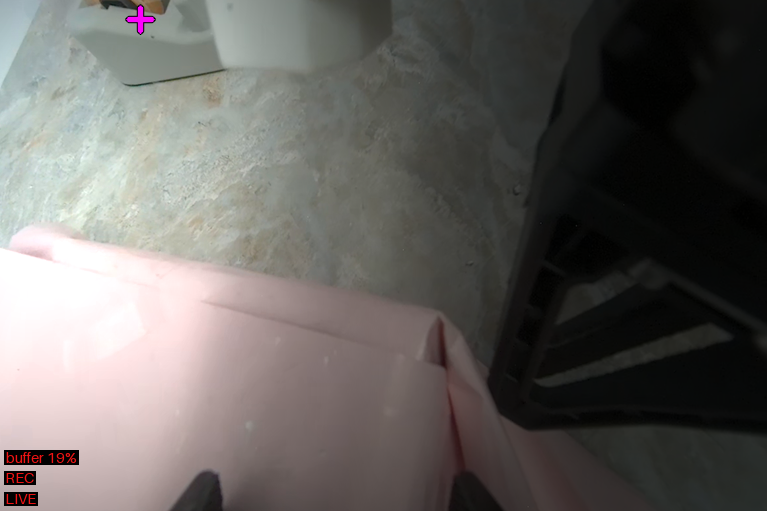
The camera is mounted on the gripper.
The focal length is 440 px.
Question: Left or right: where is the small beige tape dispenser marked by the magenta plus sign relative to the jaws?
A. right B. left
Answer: B.

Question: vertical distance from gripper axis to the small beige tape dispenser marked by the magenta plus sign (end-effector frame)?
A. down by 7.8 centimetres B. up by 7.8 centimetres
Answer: B.

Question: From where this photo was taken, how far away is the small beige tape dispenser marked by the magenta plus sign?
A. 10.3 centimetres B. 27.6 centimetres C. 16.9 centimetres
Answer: B.

